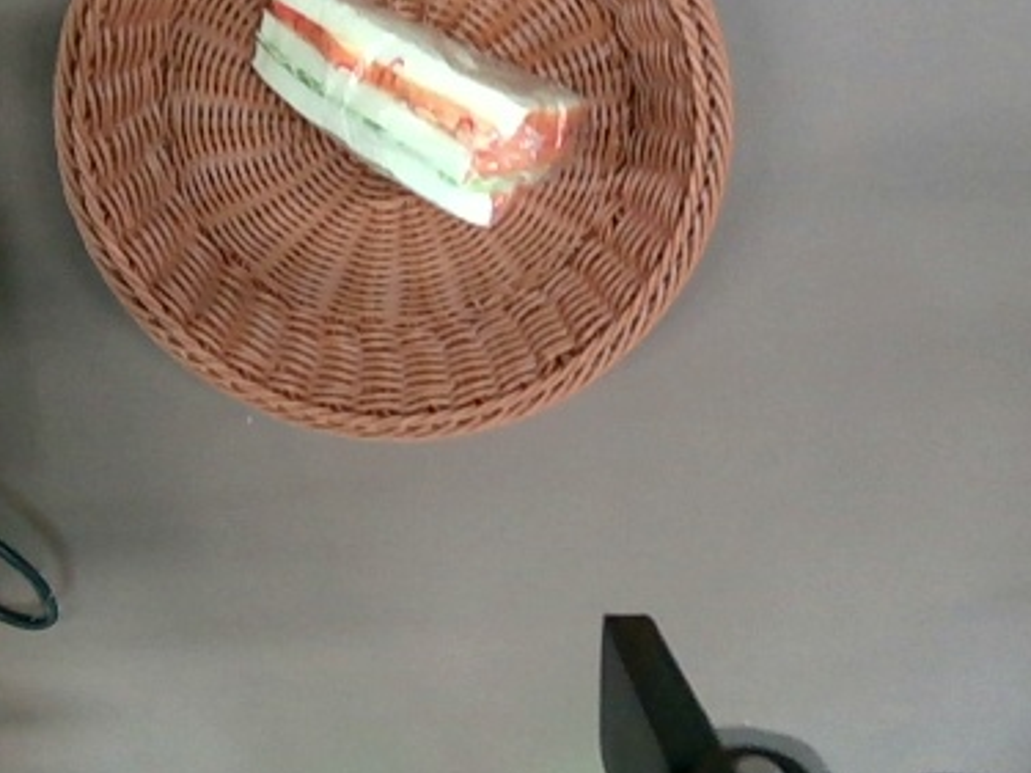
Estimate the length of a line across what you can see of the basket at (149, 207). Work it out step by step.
True span: about 29.2 cm
Opposite edges: (56, 110), (729, 110)
Span in the image = 729 - 56 = 673 px
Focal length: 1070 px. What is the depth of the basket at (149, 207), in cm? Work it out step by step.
Distance from the camera = focal length * true span / span in the image = 1070 * 29.2 / 673 = 46.4 cm
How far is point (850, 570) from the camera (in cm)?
59.7
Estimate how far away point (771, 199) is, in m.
0.526
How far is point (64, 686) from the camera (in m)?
0.629
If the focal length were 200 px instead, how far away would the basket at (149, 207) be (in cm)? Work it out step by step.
Distance from the camera = focal length * true span / span in the image = 200 * 29.2 / 673 = 8.7 cm
